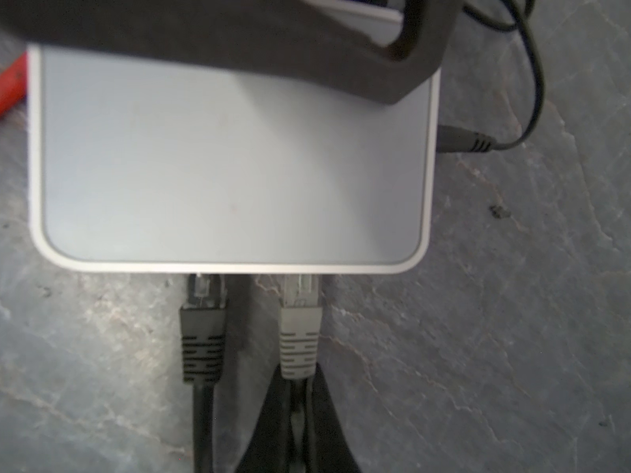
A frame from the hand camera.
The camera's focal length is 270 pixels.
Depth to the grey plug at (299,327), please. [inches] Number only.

3.3

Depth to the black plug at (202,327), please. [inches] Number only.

3.1

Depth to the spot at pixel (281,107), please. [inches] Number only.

2.6

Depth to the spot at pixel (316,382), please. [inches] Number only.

3.2

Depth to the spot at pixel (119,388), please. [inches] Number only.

3.3

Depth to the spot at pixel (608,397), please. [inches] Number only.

5.6

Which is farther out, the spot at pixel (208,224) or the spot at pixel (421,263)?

spot at pixel (421,263)

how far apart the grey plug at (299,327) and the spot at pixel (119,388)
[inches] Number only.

2.5

